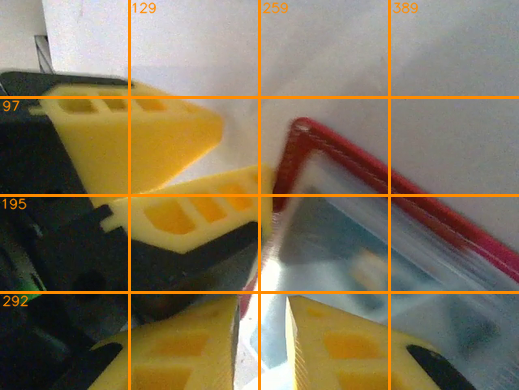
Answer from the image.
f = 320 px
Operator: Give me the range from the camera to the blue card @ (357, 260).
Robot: About 9.5 centimeters.
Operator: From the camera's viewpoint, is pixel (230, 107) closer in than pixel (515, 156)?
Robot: No.
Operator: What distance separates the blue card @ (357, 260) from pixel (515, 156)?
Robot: About 4.8 centimeters.
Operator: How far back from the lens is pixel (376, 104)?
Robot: About 8.1 centimeters.
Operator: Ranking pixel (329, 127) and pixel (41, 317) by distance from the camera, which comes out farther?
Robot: Pixel (329, 127).
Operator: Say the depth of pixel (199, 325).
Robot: About 7.2 centimeters.
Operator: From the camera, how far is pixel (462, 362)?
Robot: About 7.7 centimeters.
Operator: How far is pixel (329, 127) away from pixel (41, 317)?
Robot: About 8.4 centimeters.
